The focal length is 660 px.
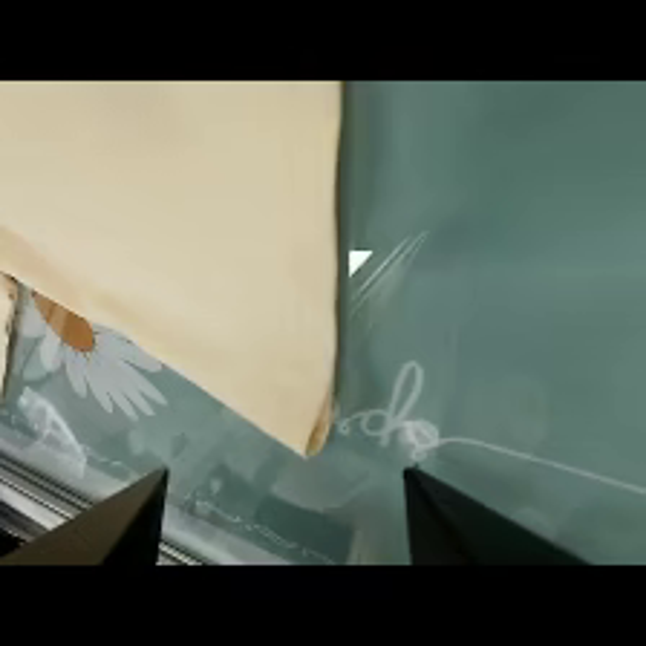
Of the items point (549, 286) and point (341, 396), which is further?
point (341, 396)

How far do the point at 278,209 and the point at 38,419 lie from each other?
30.0 cm

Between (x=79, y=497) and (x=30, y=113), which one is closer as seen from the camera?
(x=30, y=113)

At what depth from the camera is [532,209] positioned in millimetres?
160

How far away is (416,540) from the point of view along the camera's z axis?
18.5 cm

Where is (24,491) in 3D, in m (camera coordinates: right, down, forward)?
(-0.193, 0.100, 0.500)

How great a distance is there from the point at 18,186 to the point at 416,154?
17.6 cm

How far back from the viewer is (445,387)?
21.5 cm

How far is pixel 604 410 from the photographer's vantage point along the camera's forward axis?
0.185m

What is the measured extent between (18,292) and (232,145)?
0.194m

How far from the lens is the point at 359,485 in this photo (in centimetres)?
28.0

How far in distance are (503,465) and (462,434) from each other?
17 mm

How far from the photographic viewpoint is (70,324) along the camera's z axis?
33.7 cm

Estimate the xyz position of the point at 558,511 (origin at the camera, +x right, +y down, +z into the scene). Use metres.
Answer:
(0.092, 0.051, 0.220)

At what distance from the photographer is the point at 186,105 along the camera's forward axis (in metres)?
0.197

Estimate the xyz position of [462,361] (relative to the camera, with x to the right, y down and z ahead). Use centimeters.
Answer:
(5.6, 0.1, 20.5)

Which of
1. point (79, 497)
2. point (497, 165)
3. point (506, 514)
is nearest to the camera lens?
point (497, 165)

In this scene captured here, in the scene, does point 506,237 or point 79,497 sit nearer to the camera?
point 506,237

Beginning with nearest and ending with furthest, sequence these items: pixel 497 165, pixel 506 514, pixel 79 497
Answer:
pixel 497 165, pixel 506 514, pixel 79 497

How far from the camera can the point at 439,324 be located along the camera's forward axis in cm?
20.0

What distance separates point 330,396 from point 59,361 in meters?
0.187

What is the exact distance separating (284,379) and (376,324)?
0.054m

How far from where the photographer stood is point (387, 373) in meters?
0.228
